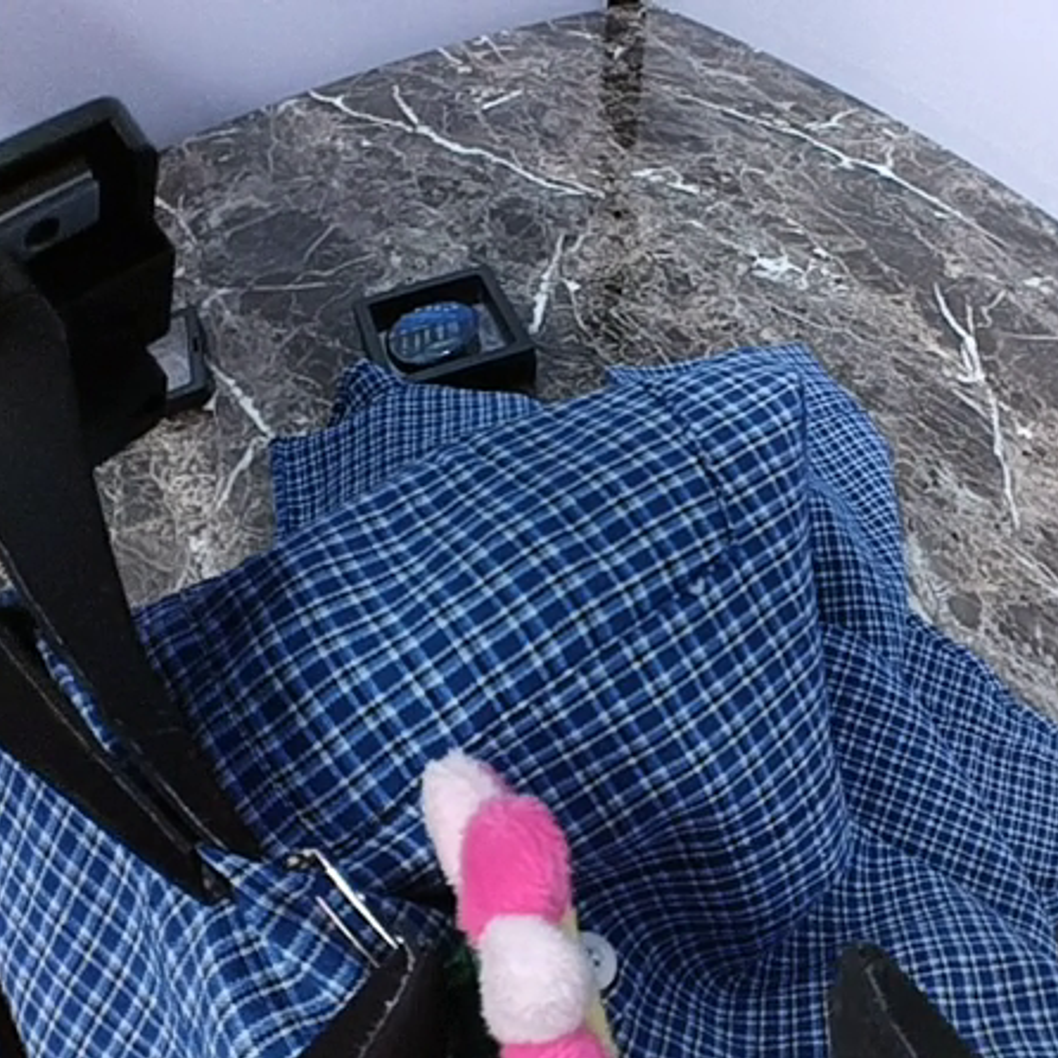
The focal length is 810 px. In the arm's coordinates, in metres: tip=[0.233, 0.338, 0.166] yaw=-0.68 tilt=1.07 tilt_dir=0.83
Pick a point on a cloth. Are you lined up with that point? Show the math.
Cloth: pixel (627, 594)
Where the gripper would land, going straight down: (591, 1035)
Error right in the picture: about -0.002 m
Error up in the picture: about 0.066 m
Picture right, in the arm's axes = (cos(yaw), sin(yaw)) = (cos(-0.68), sin(-0.68)) = (0.778, -0.629)
Picture up, in the arm's axes = (-sin(yaw), cos(yaw)) = (0.629, 0.778)
Move = error right * picture right + error up * picture up = -0.002 * (0.778, -0.629) + 0.066 * (0.629, 0.778) = (0.040, 0.053) m
New position = tip + move = (0.233, 0.338) + (0.040, 0.053) = (0.273, 0.391) m
Distance to move = sqrt(0.040^2 + 0.053^2) = 0.066 m
Lined up (within 0.02 m)? 0.066 >= 0.02, so no
